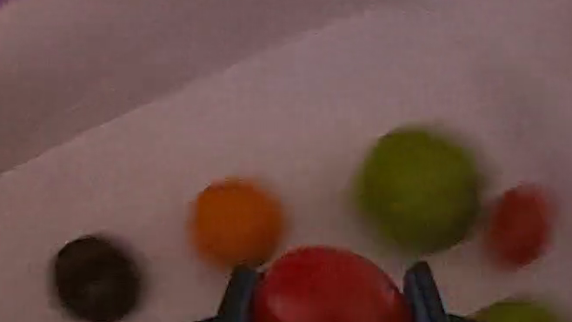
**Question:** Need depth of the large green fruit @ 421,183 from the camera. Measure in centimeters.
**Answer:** 21.3cm.

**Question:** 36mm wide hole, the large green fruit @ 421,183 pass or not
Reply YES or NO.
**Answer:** NO.

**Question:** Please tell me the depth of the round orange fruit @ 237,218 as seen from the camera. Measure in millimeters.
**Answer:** 221mm.

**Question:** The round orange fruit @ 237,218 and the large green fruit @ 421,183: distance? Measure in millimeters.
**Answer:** 77mm.

